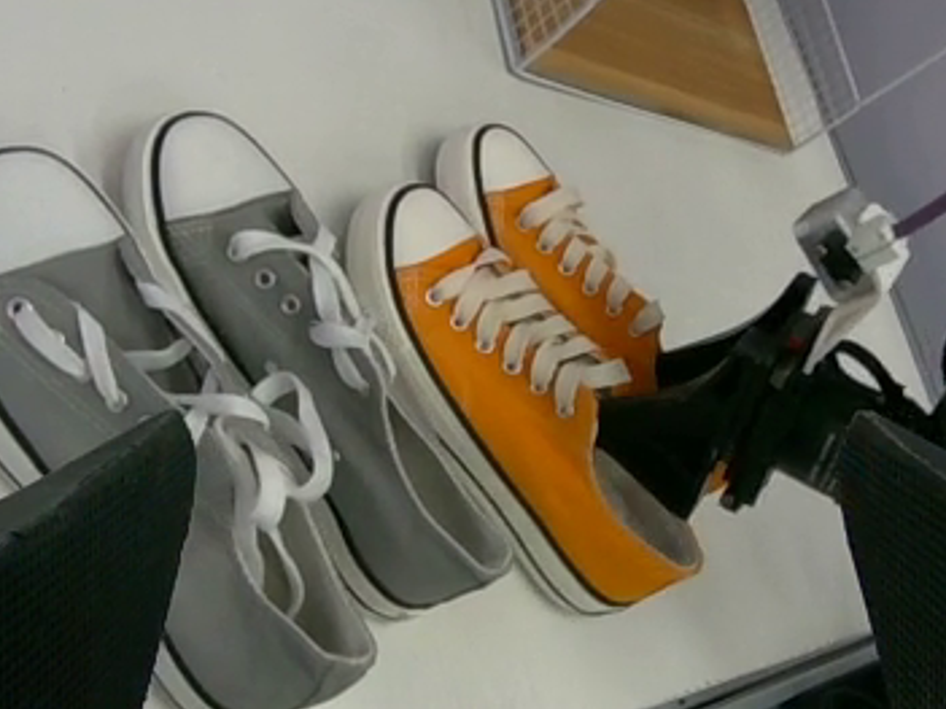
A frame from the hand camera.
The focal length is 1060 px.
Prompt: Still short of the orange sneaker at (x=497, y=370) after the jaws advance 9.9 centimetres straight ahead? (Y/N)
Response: Y.

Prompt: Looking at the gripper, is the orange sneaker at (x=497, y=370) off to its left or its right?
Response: Left.

